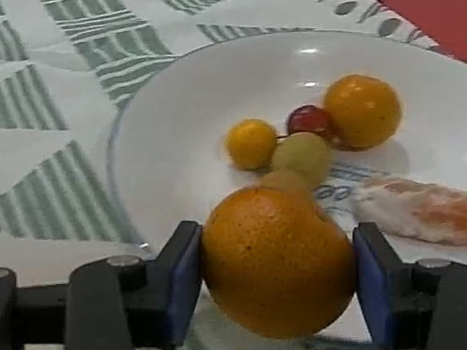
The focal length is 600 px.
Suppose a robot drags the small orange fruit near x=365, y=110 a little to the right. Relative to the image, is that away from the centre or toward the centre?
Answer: away from the centre
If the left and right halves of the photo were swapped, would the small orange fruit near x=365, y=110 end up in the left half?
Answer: yes
